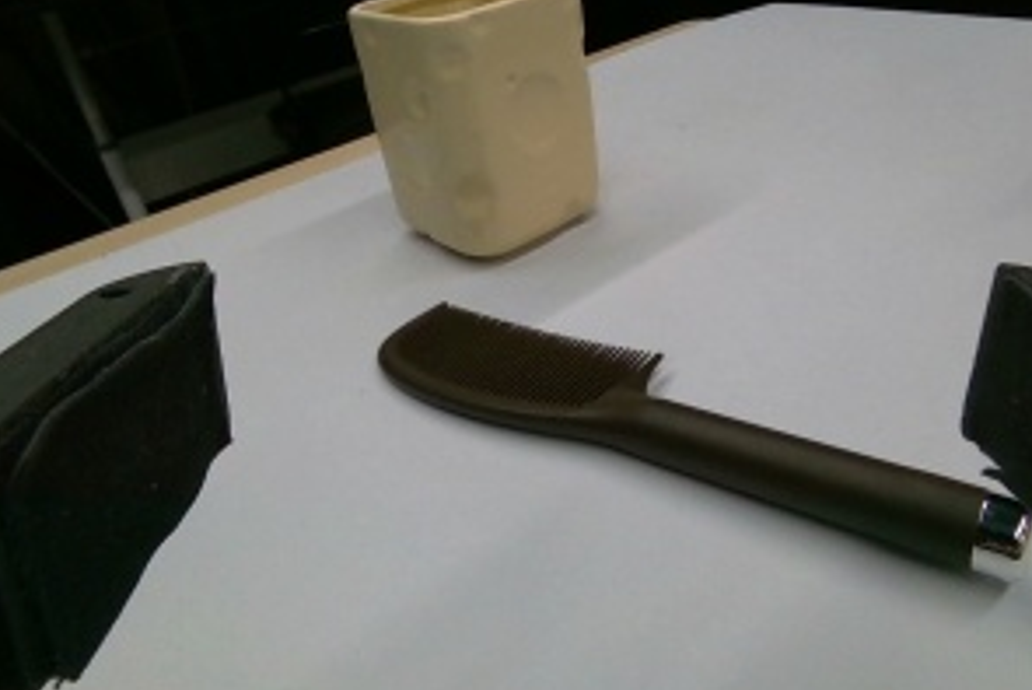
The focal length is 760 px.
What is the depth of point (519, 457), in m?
0.236
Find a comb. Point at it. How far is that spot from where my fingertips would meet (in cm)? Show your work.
Where the fingertips would meet: pixel (610, 300), depth ≈ 11.2 cm
Comb: pixel (641, 422), depth ≈ 22.4 cm
Forward = object depth - fingertip depth = 22.4 - 11.2 = 11.2 cm
Right of the fingertips ≈ 1.9 cm
Down from the fingertips ≈ 3.8 cm
Straight-line distance = √(forward² + right² + down²) = √(11.2² + 1.9² + 3.8²) = 12.0 cm
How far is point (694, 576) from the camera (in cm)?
19.1
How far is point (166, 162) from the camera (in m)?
1.656
